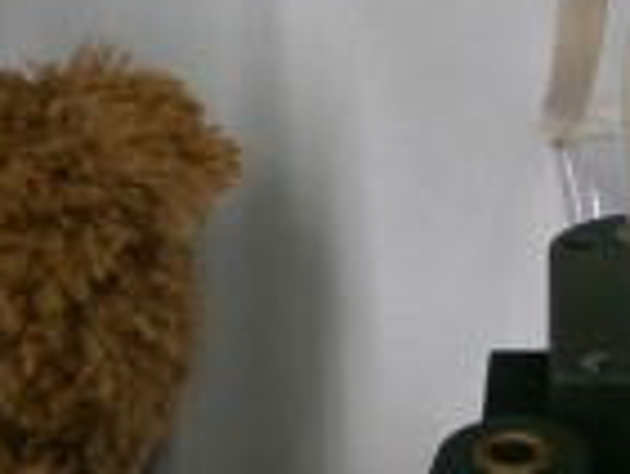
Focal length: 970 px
Which one is more distant from the lens: point (283, 194) or point (140, 368)? Return JSON.

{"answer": "point (283, 194)"}

point (100, 333) further than 42 cm from cam
Return JSON.

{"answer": false}

How far away from the viewer does point (73, 462) sit? Answer in cm. Return JSON.

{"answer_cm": 21.9}

Depth estimate for point (507, 100), please. Answer in cm. Return JSON.

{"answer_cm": 31.1}

If I'm looking through this camera, how far away is point (180, 337)? Answer in cm. Return JSON.

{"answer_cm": 24.0}

Tell me how far into the scene point (207, 467) sits, measured from the camera. Answer in cm. Return JSON.

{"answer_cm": 29.4}

How far apart, point to point, are point (73, 462) and point (283, 194)? Answer in cm. Return JSON.

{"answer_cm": 12.2}

